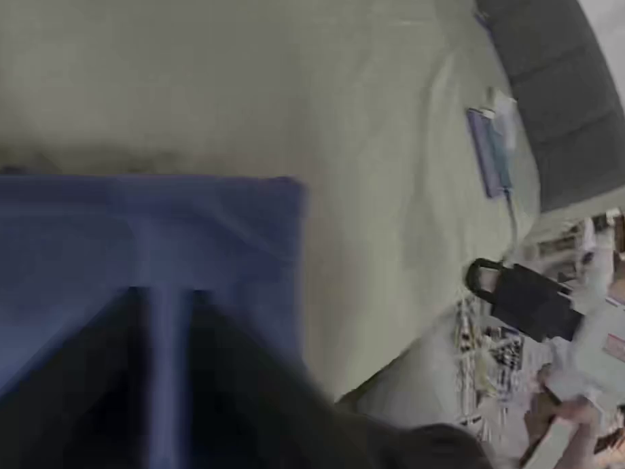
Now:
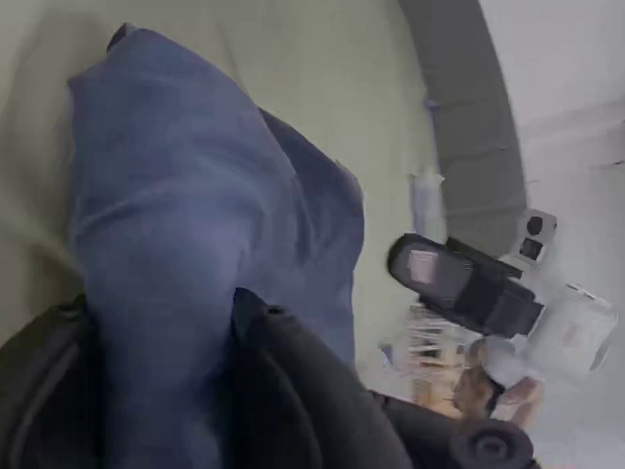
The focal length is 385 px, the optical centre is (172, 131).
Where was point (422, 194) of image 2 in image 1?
[495, 125]
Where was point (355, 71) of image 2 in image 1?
[330, 15]
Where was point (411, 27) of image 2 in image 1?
out of view
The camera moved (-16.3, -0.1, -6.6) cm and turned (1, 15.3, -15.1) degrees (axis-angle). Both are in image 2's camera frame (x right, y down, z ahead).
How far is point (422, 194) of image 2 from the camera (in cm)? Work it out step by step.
Same point in image 1: (495, 125)
Lens distortion: too large to triangulate
Depth by eye ≈ 83.6 cm
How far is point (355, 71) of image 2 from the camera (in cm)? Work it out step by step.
Same point in image 1: (330, 15)
Lens distortion: too large to triangulate
Depth by eye ≈ 49.6 cm
